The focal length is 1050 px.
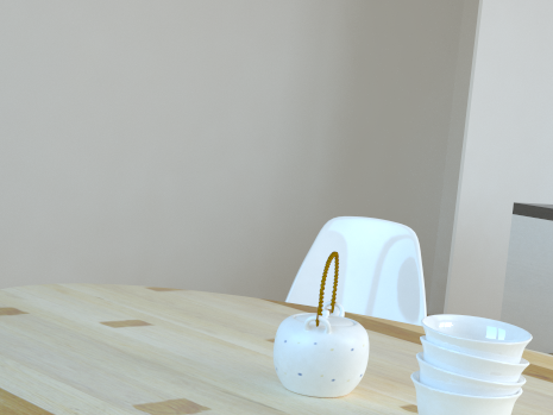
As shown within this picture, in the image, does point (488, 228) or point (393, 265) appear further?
point (488, 228)

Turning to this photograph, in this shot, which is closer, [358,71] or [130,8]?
[130,8]

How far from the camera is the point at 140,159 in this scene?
5.21 meters

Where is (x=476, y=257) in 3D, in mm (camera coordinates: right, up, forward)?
(931, -236, 4886)

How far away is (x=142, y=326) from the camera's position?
78.9 inches

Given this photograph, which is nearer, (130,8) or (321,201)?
(130,8)

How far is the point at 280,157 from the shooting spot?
19.1ft

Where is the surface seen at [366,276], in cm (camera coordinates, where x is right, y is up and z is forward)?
(24, -18, 283)

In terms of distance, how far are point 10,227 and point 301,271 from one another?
2.31m

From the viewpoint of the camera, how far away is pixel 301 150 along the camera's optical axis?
5.92 metres

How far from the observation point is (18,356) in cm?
170

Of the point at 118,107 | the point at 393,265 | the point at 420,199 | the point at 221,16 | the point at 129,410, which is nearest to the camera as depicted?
the point at 129,410

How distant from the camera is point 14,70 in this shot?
471 cm

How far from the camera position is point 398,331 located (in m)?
2.20

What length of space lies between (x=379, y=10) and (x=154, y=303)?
4264mm

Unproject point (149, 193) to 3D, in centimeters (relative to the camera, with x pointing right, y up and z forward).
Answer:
(-62, 7, 528)

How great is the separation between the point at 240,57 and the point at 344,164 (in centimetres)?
101

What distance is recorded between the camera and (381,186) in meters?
6.40

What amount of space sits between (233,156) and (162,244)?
0.60 m

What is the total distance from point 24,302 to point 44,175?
283 centimetres

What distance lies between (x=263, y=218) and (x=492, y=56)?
1.66 metres

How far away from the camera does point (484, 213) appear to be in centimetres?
489

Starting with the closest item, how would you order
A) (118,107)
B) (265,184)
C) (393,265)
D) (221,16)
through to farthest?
(393,265) → (118,107) → (221,16) → (265,184)
